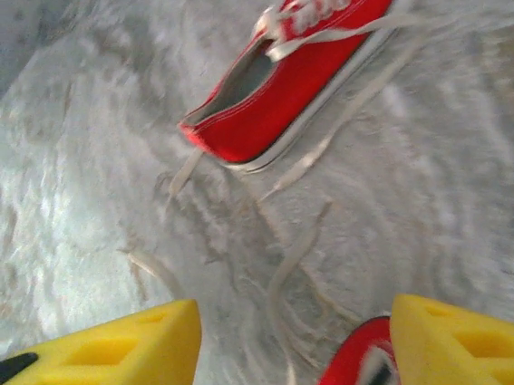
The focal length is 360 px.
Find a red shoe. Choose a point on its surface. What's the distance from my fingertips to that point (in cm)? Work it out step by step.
Where the fingertips would meet: pixel (295, 313), depth ~ 9.3 cm
Red shoe: pixel (309, 45), depth ~ 24.6 cm
Ahead = object depth - fingertip depth = 24.6 - 9.3 = 15.3 cm
Right of the fingertips ~ 1.2 cm
Down from the fingertips ~ -12.9 cm
Straight-line distance = sqrt(ahead**2 + right**2 + down**2) = sqrt(15.3**2 + 1.2**2 + (-12.9)**2) = 20.0 cm
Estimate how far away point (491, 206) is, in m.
0.23
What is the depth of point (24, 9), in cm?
47.7
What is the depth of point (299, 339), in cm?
25.4
